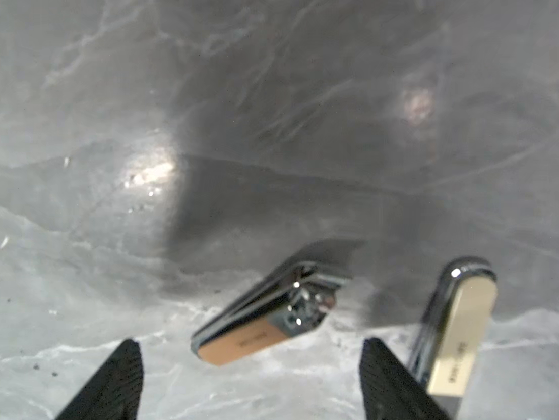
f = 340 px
Please report the distance between the fingertips and the small clipper near [288, 303]. approximately 2.2 cm
